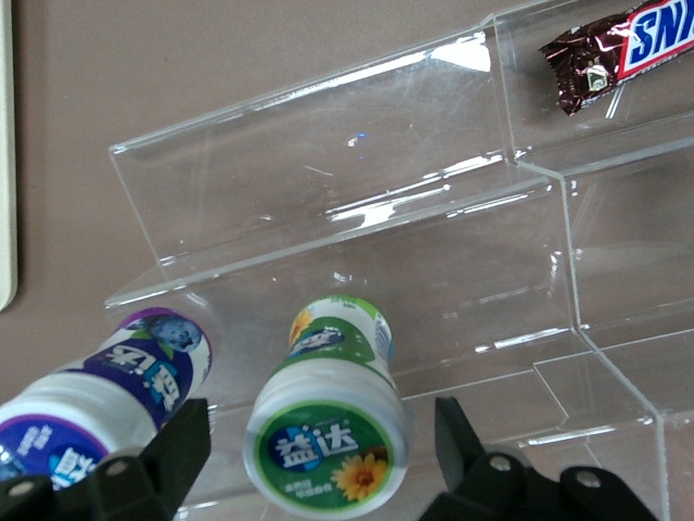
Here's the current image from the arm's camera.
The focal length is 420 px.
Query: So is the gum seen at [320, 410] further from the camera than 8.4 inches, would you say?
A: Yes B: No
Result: B: No
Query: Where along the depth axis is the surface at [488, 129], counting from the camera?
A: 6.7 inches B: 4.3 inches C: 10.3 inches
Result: C: 10.3 inches
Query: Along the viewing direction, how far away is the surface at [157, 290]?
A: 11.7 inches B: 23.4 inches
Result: A: 11.7 inches
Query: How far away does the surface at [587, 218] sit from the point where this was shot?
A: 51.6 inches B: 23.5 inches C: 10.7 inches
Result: C: 10.7 inches
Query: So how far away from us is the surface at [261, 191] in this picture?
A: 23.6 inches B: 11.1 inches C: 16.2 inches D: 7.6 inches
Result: B: 11.1 inches
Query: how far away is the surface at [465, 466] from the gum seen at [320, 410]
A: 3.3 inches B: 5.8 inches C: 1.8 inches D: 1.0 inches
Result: C: 1.8 inches
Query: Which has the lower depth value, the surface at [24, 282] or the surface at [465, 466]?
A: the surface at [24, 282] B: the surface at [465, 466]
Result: B: the surface at [465, 466]
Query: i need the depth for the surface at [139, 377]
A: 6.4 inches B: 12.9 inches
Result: A: 6.4 inches
